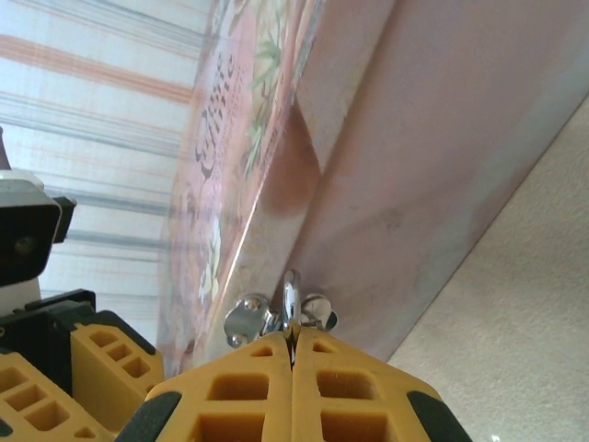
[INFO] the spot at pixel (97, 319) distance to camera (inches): 7.1
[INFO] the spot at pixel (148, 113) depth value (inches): 26.7
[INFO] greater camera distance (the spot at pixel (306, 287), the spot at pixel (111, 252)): spot at pixel (111, 252)
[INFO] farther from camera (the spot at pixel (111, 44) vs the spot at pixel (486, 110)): spot at pixel (111, 44)
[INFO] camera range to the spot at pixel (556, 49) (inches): 3.6
